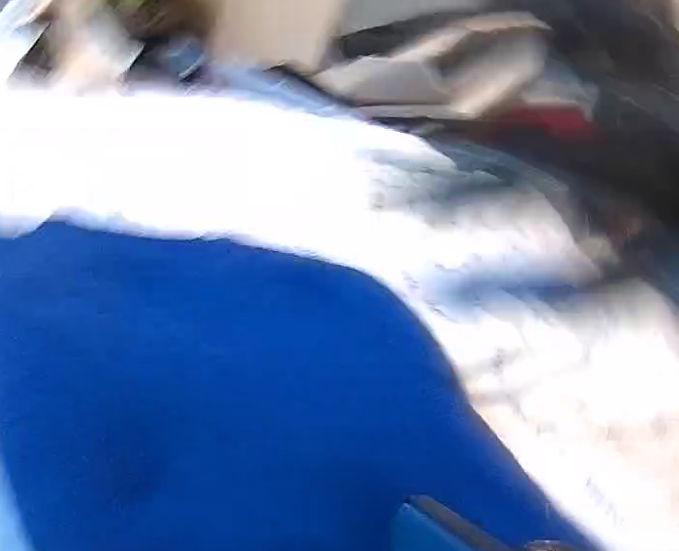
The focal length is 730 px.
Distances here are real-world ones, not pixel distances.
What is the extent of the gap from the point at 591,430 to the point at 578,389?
0.177 ft

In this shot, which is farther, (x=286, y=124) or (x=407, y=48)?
(x=407, y=48)

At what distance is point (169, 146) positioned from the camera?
0.601m

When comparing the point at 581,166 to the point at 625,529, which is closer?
the point at 581,166

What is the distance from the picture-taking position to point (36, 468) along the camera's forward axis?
200mm

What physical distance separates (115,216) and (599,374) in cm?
36.2

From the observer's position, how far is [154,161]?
1.782 ft

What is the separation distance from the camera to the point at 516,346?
1.614 feet

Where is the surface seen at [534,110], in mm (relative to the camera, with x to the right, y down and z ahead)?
(517, -420, 1807)

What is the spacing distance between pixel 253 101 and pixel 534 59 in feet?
3.917

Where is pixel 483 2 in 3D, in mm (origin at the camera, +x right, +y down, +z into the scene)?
(436, -763, 1946)

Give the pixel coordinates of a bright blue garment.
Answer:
[216,419]

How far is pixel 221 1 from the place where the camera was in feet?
9.261

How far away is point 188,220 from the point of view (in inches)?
18.15

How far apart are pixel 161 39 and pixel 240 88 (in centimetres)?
15.5

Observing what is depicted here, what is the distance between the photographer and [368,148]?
88.4cm

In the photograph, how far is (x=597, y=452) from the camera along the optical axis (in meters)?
0.401

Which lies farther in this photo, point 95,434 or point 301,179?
point 301,179
